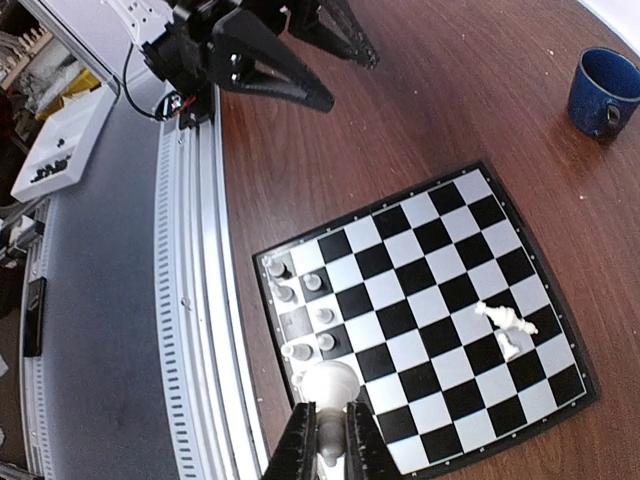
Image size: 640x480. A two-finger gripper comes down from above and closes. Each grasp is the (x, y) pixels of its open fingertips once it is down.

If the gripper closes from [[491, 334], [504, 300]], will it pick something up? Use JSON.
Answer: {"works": true}

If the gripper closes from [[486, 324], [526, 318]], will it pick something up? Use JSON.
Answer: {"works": false, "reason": "slips"}

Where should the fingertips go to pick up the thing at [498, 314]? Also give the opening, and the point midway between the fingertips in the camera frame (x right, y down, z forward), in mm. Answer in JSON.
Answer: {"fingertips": [[495, 340], [516, 303]], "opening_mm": 40, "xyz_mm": [164, 76, 272]}

